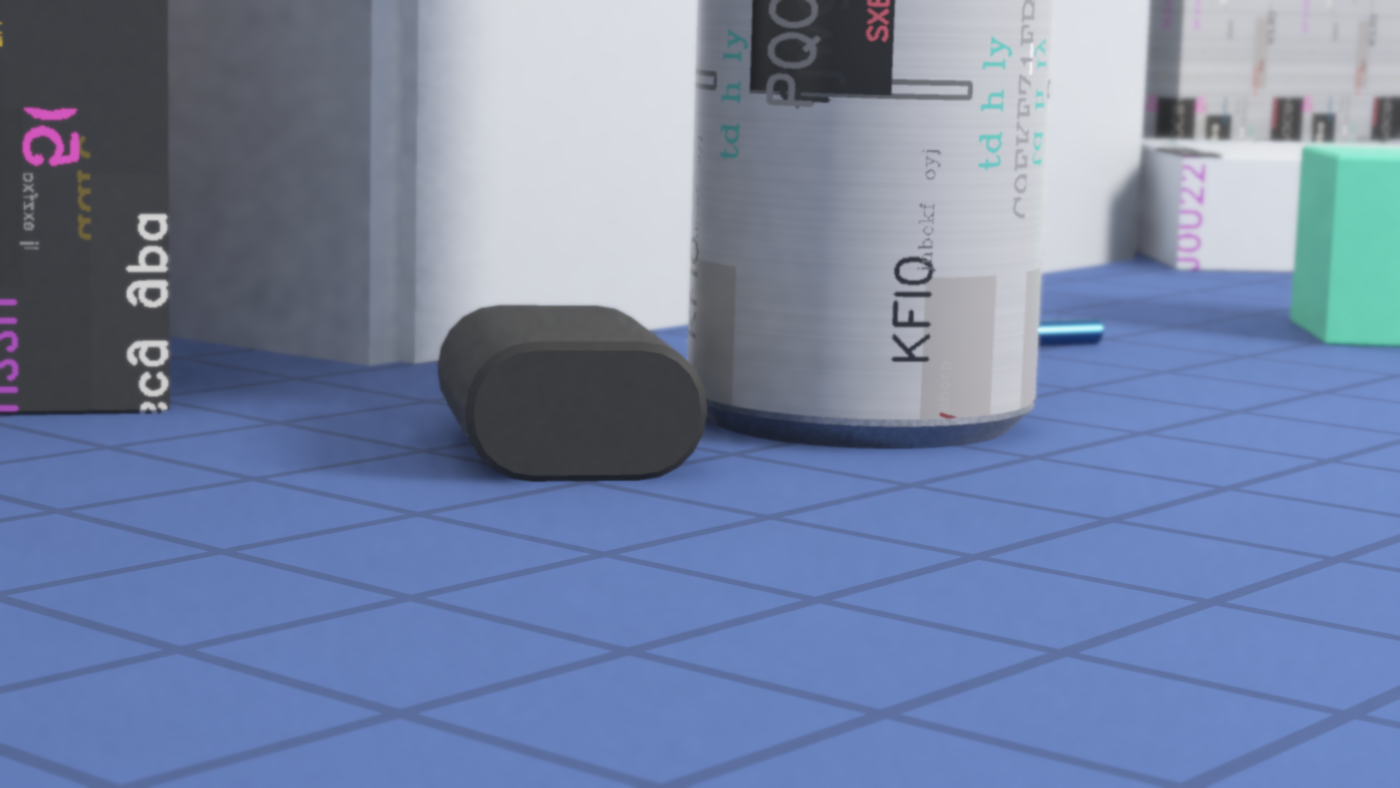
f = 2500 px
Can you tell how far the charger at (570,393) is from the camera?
32.7 centimetres
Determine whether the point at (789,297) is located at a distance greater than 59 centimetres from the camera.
no
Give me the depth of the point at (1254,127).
72.9 centimetres
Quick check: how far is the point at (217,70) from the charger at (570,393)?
14.5 centimetres
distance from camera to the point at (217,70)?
44.2 centimetres
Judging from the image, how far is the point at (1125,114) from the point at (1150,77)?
7.7 centimetres
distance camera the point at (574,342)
32.7 centimetres
